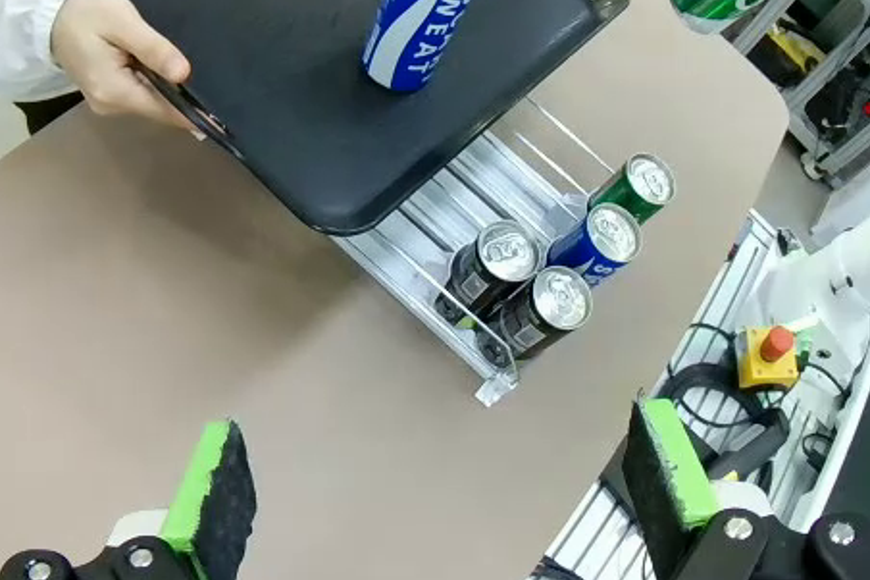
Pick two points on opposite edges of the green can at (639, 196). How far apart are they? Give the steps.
Real span ~ 4.8 cm
Endpoints: (614, 173), (655, 211)
Apparent span = sqrt((655 - 614)**2 + (211 - 173)**2) = 56 px
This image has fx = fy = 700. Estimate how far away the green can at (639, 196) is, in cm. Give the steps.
Depth = focal length * real span / apparent span = 700 * 4.8 / 56 = 60.0 cm
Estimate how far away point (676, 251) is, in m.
0.735
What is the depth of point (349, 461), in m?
0.550
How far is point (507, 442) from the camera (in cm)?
59.1
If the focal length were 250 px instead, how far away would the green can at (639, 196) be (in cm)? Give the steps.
Depth = focal length * real span / apparent span = 250 * 4.8 / 56 = 21.4 cm
